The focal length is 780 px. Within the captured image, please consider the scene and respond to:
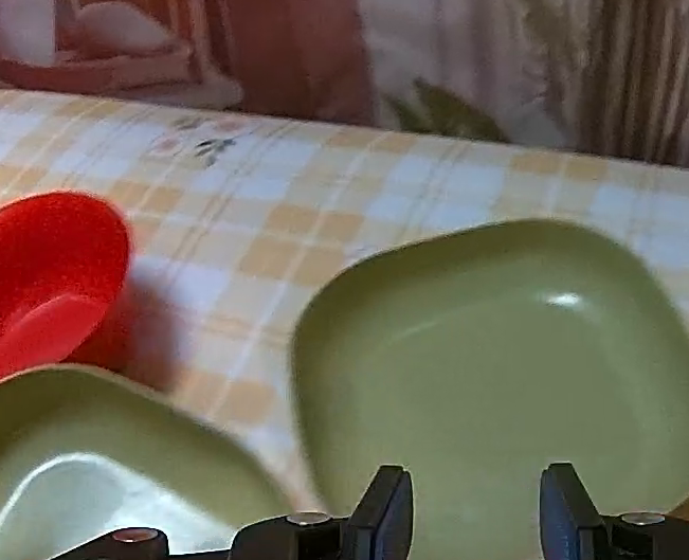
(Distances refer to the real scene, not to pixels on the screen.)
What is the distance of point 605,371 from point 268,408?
136mm

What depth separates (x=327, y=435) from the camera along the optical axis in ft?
0.956

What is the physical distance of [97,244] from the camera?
35.3 cm

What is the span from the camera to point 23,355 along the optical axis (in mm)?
356

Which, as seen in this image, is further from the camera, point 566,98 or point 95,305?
point 566,98

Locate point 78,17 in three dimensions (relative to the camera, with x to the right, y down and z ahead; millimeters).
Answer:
(-213, -202, 573)

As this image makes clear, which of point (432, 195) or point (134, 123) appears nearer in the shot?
point (432, 195)

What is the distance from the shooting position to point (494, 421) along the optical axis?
29.4 centimetres

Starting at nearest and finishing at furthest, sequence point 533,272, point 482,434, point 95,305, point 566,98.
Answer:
point 482,434, point 533,272, point 95,305, point 566,98

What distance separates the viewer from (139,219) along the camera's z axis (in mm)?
416

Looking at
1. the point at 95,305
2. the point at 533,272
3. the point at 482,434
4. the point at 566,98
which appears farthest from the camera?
the point at 566,98

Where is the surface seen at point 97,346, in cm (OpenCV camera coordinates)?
(-9.9, 2.6, 30.6)

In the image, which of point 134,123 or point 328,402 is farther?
point 134,123

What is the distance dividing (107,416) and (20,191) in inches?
9.15

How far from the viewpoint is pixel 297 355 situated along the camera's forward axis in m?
0.299

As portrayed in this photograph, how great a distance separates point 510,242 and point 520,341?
0.042 meters

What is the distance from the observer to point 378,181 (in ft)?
1.336

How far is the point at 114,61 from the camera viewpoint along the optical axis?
1.953ft

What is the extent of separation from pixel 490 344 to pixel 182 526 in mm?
140

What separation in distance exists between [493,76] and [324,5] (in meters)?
0.117

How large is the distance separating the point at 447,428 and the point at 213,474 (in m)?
0.091

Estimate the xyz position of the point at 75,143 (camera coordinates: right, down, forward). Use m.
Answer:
(-0.174, -0.086, 0.483)

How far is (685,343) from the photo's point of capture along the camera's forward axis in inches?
10.62
